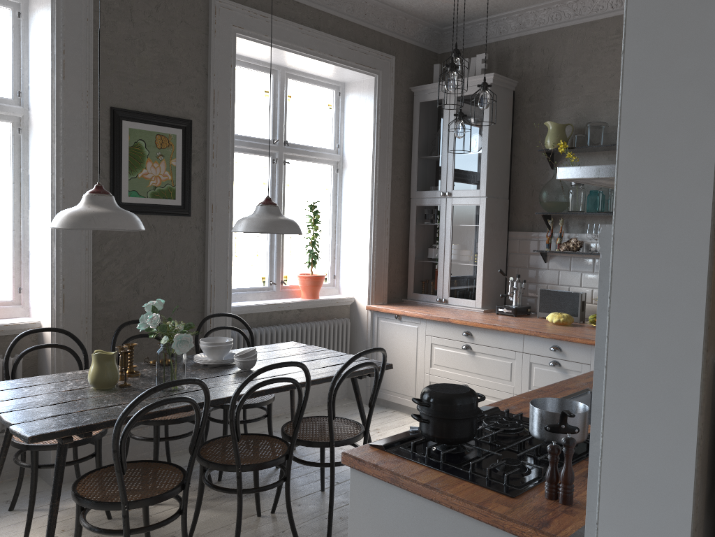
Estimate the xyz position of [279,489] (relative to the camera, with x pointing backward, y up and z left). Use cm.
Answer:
(-322, -115, 54)

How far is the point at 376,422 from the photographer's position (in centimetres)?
480

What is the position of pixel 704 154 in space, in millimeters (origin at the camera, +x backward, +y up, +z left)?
(-1059, 196, -549)

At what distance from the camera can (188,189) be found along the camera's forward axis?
3985mm

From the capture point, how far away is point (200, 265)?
4.11 m

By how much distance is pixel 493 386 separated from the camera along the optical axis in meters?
4.42

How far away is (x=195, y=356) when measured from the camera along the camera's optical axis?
3389 mm

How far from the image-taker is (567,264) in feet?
16.0

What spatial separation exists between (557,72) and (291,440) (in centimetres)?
364

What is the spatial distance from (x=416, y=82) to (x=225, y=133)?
2098mm

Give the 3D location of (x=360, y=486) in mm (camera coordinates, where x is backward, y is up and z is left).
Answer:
(-1735, -610, 66)

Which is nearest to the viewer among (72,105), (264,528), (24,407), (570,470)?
(570,470)

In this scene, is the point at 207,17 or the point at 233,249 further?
the point at 233,249

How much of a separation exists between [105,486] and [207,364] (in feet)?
3.05

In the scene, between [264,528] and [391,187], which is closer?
[264,528]

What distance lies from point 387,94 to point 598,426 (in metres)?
4.40

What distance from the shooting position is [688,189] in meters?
1.08

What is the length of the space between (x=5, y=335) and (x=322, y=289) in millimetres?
2499

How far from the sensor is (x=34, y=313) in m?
3.63

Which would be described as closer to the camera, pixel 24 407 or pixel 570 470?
pixel 570 470

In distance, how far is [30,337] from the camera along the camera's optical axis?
141 inches

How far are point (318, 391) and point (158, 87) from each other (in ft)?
8.86

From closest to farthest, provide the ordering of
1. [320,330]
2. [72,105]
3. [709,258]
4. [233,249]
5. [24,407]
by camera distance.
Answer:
[709,258], [24,407], [72,105], [320,330], [233,249]
